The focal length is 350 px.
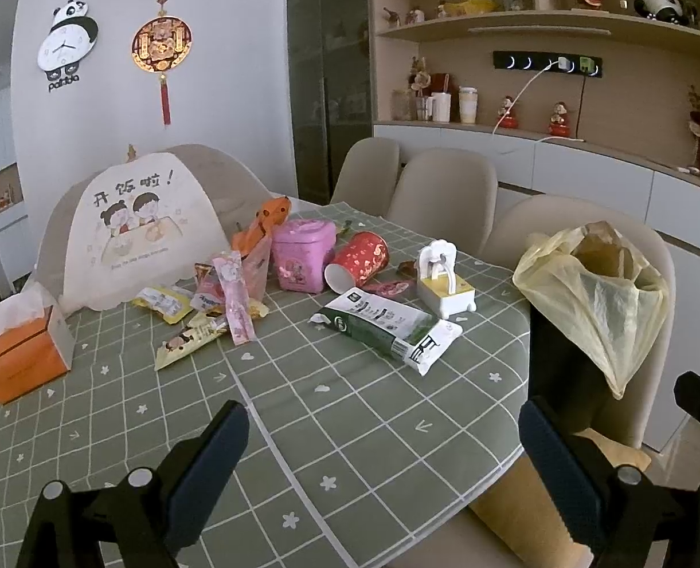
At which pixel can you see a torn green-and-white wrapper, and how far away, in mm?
[386, 328], 376 mm

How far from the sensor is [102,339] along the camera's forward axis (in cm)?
43.8

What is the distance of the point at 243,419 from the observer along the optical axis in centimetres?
10.6

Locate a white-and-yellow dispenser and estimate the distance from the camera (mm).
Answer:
[444,283], 455 mm

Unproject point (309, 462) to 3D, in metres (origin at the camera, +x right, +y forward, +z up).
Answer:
(-0.036, 0.264, -0.147)

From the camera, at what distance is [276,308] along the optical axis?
1.572ft

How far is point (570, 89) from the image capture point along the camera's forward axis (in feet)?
3.328

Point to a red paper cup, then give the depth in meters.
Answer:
[358,263], 0.476 meters

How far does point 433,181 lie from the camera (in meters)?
1.178

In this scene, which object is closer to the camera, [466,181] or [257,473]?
[257,473]

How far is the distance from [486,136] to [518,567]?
4.181ft

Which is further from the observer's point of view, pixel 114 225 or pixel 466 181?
pixel 466 181

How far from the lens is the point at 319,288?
0.502 m

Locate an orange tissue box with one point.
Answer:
(22, 354)

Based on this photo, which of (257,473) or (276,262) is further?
(276,262)

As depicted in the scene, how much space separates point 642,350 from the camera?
0.380 meters

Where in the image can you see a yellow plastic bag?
(598, 300)

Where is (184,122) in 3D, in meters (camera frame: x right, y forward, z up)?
(-1.031, 1.833, 0.999)

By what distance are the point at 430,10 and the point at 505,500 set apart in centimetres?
194.5

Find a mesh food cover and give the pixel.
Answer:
[145, 231]

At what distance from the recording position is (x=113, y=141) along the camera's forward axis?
159.9cm

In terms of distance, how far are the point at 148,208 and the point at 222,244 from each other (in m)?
0.170

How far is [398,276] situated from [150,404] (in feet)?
1.283
